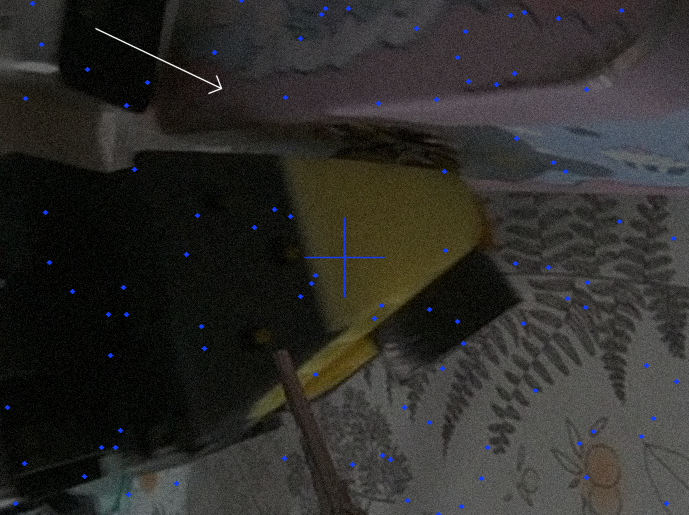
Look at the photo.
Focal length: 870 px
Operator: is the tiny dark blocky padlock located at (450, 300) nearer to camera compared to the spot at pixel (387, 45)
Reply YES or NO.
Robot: NO
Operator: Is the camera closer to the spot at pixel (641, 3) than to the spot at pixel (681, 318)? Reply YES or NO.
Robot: YES
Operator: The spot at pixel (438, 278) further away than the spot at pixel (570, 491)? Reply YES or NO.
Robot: NO
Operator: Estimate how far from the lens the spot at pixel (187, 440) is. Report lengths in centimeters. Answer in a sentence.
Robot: The spot at pixel (187, 440) sits 17.2cm from the camera.
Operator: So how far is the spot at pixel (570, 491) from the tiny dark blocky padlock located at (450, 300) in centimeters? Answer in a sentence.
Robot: The straight-line distance between the spot at pixel (570, 491) and the tiny dark blocky padlock located at (450, 300) is 6.9cm.
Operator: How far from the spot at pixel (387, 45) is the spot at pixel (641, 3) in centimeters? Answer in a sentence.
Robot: The segment joining the spot at pixel (641, 3) and the spot at pixel (387, 45) has a length of 5.0cm.
